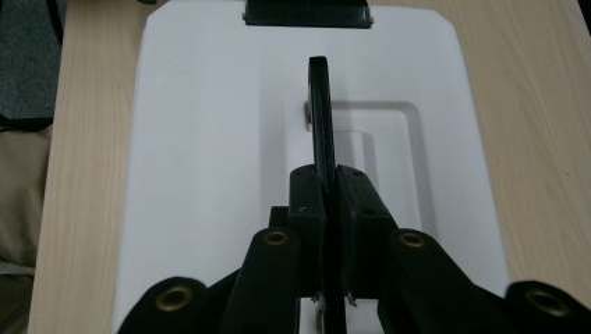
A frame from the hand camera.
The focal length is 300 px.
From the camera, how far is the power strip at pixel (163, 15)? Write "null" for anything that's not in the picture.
null

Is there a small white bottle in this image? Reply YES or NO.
NO

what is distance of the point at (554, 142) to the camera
33.0 cm, roughly.

